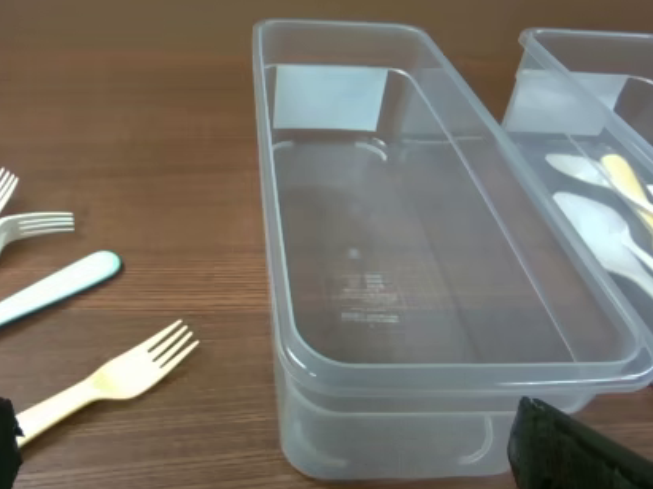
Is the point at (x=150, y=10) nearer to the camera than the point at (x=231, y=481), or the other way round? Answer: The point at (x=231, y=481).
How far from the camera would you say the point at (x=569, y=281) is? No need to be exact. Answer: 23 cm.
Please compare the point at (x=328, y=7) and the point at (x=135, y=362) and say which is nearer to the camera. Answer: The point at (x=135, y=362).
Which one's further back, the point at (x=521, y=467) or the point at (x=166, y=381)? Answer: The point at (x=166, y=381).
